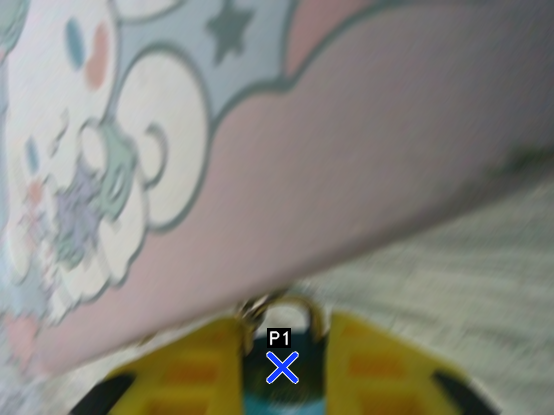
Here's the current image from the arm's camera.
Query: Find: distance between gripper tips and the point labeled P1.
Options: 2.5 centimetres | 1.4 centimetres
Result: 1.4 centimetres
